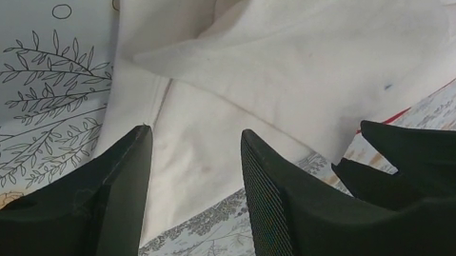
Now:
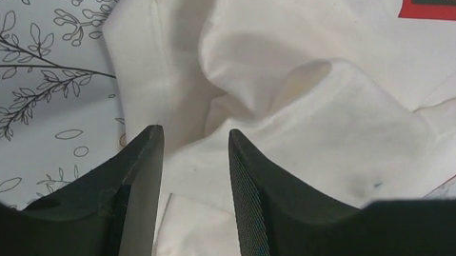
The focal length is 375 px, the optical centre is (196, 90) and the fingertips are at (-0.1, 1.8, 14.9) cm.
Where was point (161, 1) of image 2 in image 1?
out of view
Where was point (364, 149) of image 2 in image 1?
[384, 43]
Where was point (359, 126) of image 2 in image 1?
[389, 11]
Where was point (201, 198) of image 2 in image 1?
[205, 84]
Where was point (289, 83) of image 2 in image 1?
out of view
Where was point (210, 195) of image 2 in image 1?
[215, 81]
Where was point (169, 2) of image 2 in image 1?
out of view
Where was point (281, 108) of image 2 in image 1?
out of view
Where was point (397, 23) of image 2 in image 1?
out of view
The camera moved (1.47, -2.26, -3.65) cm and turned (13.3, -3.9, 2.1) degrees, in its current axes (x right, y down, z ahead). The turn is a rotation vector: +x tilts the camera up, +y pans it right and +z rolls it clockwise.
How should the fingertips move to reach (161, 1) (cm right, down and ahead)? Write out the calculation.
Same point in image 1: out of view, so can't triangulate
Estimated depth ≈ 14.8 cm
Right of the camera = (x - centre x) * depth / focal length = (161 - 196) * 14.8 / 375 = -1.4 cm
Down from the camera = (y - centre y) * depth / focal length = (1 - 90) * 14.8 / 375 = -3.5 cm
Offset = (right, down, depth) - fingertips = (-1.4, -3.5, 14.8) - (-0.1, 1.8, 14.9) = (-1.3, -5.3, -0.1) cm
Is that point where the fingertips would close? no
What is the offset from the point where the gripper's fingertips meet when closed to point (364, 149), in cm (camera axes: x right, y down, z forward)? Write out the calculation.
Same point in image 1: (384, 43)
Lens distortion: small
Without the rotation = (384, 43) rotated by (-13.3, 3.9, -2.1) degrees = (416, 123)
Shift in x = 416 - 364 = 52 px
Pixels from centre = 416 - 196 = 220 px
Depth = (focal length * move right - pixels from centre * move ahead) / shift = (375 * 1.47 - 220 * (-3.65)) / 52 = (551.25 - (-803)) / 52 = 1354.25 / 52 = 26.0 cm
Right of the camera = (x - centre x) * depth / focal length = (364 - 196) * 26.0 / 375 = 11.6 cm
Down from the camera = (y - centre y) * depth / focal length = (149 - 90) * 26.0 / 375 = 4.1 cm
Offset = (right, down, depth) - fingertips = (11.6, 4.1, 26.0) - (-0.1, 1.8, 14.9) = (11.7, 2.3, 11.1) cm
Is that point where the fingertips would close? no
